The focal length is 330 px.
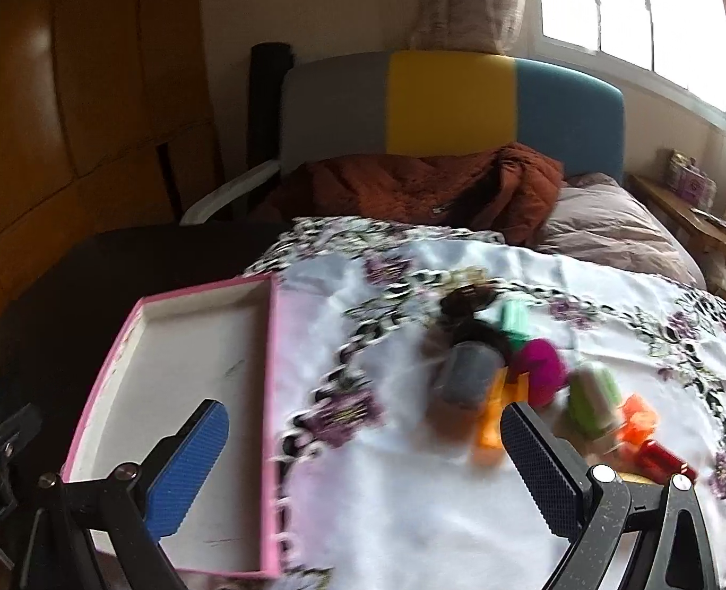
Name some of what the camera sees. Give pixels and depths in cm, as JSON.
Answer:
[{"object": "floral tablecloth", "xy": [420, 519], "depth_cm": 17.0}, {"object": "pink-rimmed white tray", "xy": [272, 392], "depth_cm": 22.5}, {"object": "green-and-white block", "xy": [597, 397], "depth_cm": 18.9}, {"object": "grey cup", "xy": [467, 373], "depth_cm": 22.4}, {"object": "magenta ball", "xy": [539, 368], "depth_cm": 22.9}, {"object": "rust-coloured jacket", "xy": [420, 190], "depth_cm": 70.2}]

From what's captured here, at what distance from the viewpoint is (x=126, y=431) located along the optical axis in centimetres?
21.9

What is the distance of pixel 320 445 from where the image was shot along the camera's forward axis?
219 mm

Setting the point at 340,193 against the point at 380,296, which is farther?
the point at 340,193

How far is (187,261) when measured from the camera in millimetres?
468

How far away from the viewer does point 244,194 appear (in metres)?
0.948

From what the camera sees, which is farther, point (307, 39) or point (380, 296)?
point (307, 39)

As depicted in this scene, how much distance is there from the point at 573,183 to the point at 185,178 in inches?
55.99

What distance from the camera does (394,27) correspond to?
0.890m

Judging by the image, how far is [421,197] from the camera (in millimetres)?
678

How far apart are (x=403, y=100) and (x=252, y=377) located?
2.889ft

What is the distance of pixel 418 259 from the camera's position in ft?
1.363

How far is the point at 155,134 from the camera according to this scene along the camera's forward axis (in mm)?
960

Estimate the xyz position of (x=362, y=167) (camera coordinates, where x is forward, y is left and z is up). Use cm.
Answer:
(80.1, 0.1, 33.1)

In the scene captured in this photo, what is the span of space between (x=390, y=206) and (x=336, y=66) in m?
0.601

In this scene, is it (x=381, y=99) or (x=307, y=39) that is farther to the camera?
(x=307, y=39)

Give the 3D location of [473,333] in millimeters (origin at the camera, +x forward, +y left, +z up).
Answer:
(248, -88, -30)

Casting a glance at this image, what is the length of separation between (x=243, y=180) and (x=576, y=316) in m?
0.893
